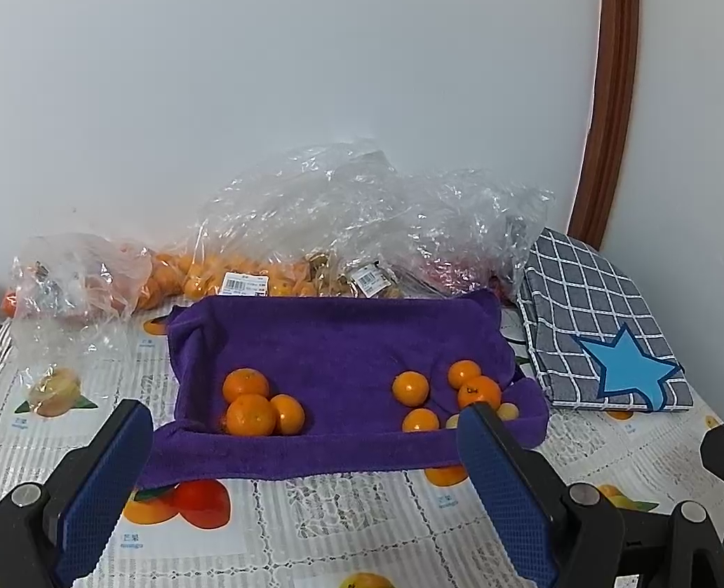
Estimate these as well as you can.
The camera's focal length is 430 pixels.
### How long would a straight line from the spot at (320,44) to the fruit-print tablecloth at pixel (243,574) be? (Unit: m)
roughly 0.585 metres

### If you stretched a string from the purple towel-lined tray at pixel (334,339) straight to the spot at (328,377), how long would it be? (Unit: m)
roughly 0.066 metres

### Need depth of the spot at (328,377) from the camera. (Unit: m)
roughly 0.426 metres

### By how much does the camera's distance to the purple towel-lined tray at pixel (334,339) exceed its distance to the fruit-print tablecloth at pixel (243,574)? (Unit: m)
roughly 0.243 metres

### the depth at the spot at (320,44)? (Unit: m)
roughly 0.502 metres

